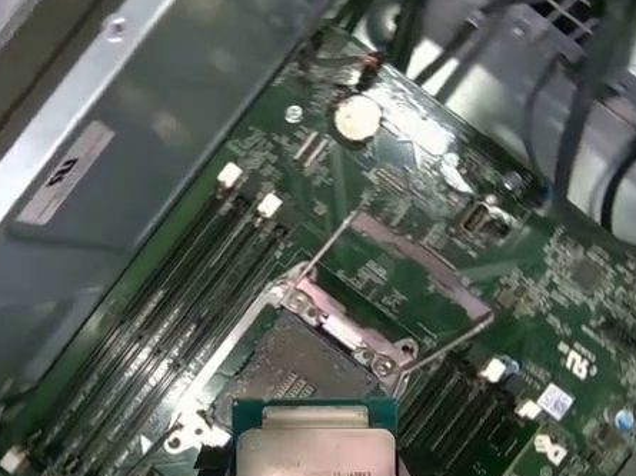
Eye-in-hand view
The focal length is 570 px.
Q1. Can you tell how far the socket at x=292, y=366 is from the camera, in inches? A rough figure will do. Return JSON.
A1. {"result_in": 10}

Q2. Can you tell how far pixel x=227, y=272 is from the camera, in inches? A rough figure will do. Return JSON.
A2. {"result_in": 10}

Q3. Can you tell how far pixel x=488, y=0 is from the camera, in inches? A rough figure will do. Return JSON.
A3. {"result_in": 11}

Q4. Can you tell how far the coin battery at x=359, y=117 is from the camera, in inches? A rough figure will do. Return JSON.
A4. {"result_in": 10}

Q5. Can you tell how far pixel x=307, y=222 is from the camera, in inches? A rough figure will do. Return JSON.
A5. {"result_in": 10}

